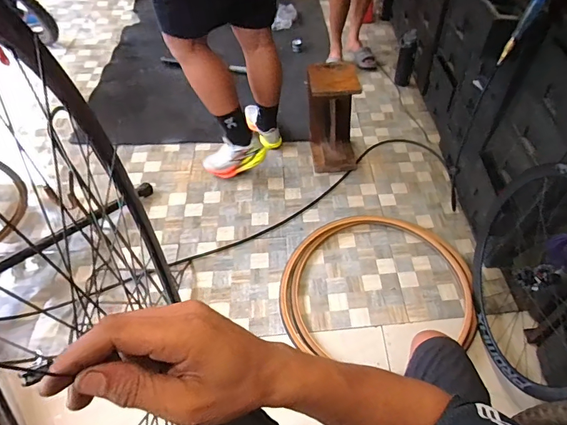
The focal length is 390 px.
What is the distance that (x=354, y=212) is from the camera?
61.65 inches

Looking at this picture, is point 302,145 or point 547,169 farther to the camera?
point 302,145

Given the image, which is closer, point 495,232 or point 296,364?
point 296,364

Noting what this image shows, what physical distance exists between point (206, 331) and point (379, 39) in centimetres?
266.9

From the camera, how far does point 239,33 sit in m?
1.490

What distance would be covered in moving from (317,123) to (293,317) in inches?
35.68

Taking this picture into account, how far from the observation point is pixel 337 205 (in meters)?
1.594

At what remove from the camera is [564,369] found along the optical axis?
95.0cm

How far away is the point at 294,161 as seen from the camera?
70.36 inches

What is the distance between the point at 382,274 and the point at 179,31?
1.056 m

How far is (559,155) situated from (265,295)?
3.368 feet

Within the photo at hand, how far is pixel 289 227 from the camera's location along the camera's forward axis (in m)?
1.544

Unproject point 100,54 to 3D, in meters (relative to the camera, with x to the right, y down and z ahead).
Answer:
(-0.990, -0.871, 2.405)

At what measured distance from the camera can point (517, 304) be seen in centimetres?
122.2

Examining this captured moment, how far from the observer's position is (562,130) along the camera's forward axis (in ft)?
3.354

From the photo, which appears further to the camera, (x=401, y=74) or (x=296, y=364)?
(x=401, y=74)

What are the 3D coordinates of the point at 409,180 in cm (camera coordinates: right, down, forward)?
(56.1, -14.0, 168.0)

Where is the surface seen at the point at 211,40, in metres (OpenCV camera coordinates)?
(-0.359, -0.892, 2.163)

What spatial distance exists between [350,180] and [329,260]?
1.436 ft

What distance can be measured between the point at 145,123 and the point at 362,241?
1201 millimetres

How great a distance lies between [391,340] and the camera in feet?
3.902

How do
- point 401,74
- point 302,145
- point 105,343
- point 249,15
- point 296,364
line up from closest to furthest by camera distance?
point 105,343 → point 296,364 → point 249,15 → point 302,145 → point 401,74

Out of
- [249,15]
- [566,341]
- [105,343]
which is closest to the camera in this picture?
[105,343]
